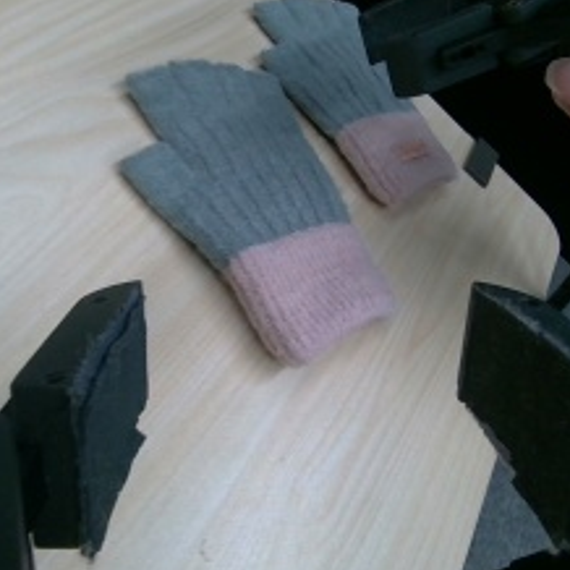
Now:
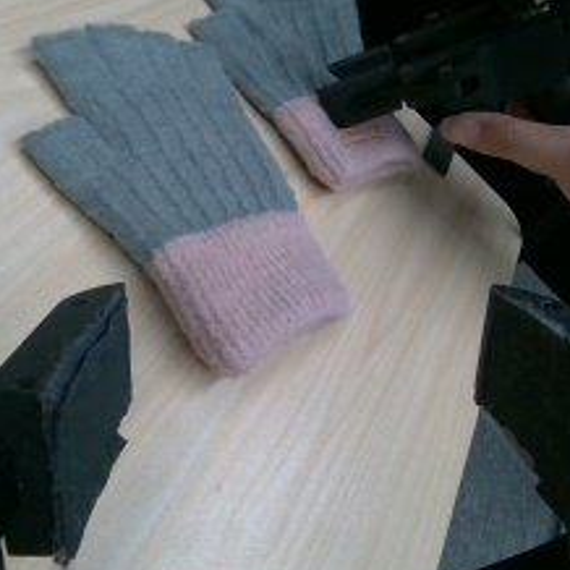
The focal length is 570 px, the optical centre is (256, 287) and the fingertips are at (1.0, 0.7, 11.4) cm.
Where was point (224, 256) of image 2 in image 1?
[289, 263]
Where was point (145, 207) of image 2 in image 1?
[222, 221]
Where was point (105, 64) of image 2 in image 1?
[185, 95]
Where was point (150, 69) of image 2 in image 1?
[223, 98]
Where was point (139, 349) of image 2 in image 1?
[217, 341]
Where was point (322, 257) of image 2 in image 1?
[372, 264]
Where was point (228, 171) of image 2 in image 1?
[291, 188]
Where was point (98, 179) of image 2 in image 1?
[182, 196]
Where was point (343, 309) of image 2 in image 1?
[390, 310]
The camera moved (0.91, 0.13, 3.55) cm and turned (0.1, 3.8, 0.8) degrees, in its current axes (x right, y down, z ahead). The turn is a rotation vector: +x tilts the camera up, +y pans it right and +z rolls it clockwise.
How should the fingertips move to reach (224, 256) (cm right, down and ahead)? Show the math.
Same point in image 1: (289, 263)
Lens distortion: small
With the camera's turn undone = (289, 263) rotated by (-0.1, -3.8, -0.8) degrees = (251, 264)
Parallax in x = 251 - 224 = 27 px
Pixels from centre = 251 - 256 = -5 px
Depth = (focal length * move right - pixels from centre * move ahead) / parallax = (570 * 0.91 - (-5) * 3.55) / 27 = (518.7 - (-17.75)) / 27 = 536.45 / 27 = 19.9 cm
Right of the camera = (x - centre x) * depth / focal length = (224 - 256) * 19.9 / 570 = -1.1 cm
Down from the camera = (y - centre y) * depth / focal length = (256 - 287) * 19.9 / 570 = -1.1 cm
From the fingertips = (right, down, depth) - fingertips = (-1.1, -1.1, 19.9) - (1.0, 0.7, 11.4) = (-2.1, -1.8, 8.5) cm
If I closed now, would that point be between the fingertips? no
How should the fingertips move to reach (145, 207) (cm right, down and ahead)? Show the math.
Same point in image 1: (222, 221)
Lens distortion: small
With the camera's turn undone = (222, 221) rotated by (-0.1, -3.8, -0.8) degrees = (183, 222)
Parallax in x = 183 - 145 = 38 px
Pixels from centre = 183 - 256 = -73 px
Depth = (focal length * move right - pixels from centre * move ahead) / parallax = (570 * 0.91 - (-73) * 3.55) / 38 = (518.7 - (-259.15)) / 38 = 777.85 / 38 = 20.5 cm
Right of the camera = (x - centre x) * depth / focal length = (145 - 256) * 20.5 / 570 = -4.0 cm
Down from the camera = (y - centre y) * depth / focal length = (207 - 287) * 20.5 / 570 = -2.9 cm
From the fingertips = (right, down, depth) - fingertips = (-4.0, -2.9, 20.5) - (1.0, 0.7, 11.4) = (-5.0, -3.6, 9.1) cm
If I closed now, would that point be between the fingertips? no
